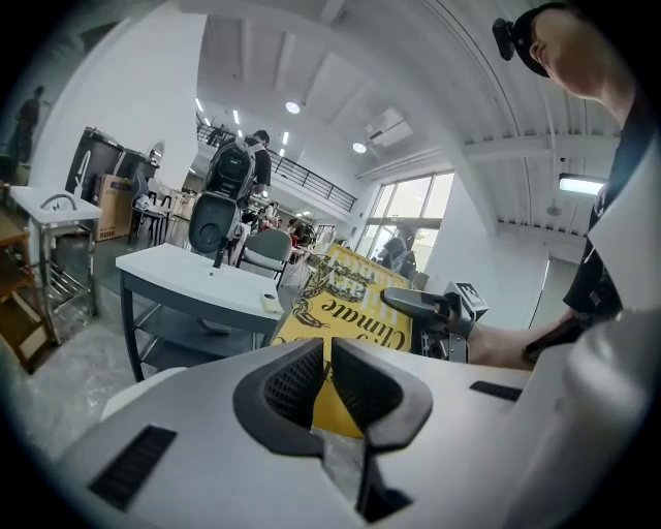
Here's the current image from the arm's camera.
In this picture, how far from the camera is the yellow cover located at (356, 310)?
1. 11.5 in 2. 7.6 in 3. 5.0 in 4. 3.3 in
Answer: 2
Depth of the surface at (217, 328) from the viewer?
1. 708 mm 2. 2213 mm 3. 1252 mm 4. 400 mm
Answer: 1
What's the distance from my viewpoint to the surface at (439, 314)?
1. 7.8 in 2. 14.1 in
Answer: 1
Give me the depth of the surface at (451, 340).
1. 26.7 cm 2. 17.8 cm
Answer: 2
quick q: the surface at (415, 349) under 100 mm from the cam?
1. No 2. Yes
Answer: 1
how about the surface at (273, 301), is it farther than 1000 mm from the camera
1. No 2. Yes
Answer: 1
